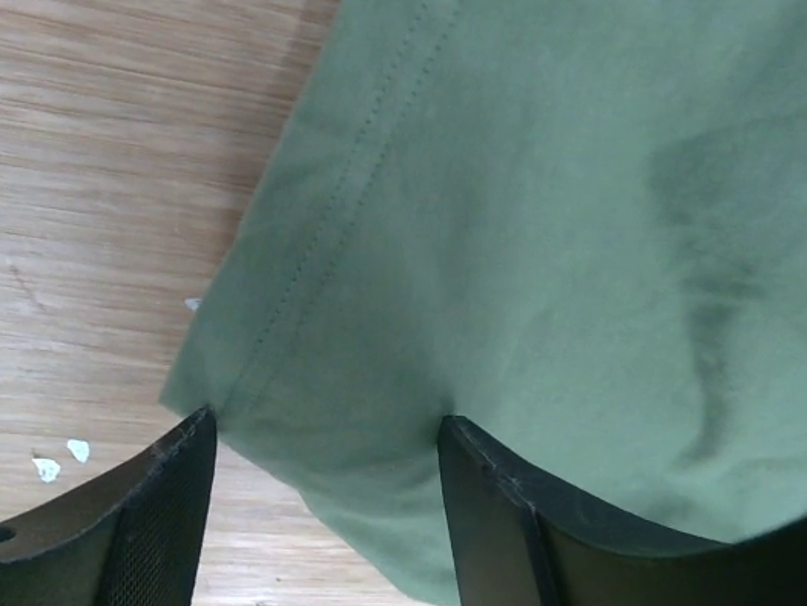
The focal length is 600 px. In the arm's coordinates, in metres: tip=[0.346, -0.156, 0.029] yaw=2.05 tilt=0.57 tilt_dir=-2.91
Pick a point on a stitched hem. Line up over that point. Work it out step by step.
Stitched hem: pixel (315, 273)
Spot straight below the gripper: (329, 417)
Offset right in the image: about -0.003 m
Offset up in the image: about 0.036 m
Image right, in the arm's axes = (cos(yaw), sin(yaw)) = (cos(2.05), sin(2.05)) = (-0.461, 0.887)
Image up, in the arm's axes = (-sin(yaw), cos(yaw)) = (-0.887, -0.461)
Move = offset right * image right + offset up * image up = -0.003 * (-0.461, 0.887) + 0.036 * (-0.887, -0.461) = (-0.031, -0.019) m
New position = tip + move = (0.346, -0.156) + (-0.031, -0.019) = (0.315, -0.175) m
Distance to move = sqrt((-0.031)^2 + (-0.019)^2) = 0.036 m
Lined up before moving (within 0.02 m)? 0.036 >= 0.02, so no
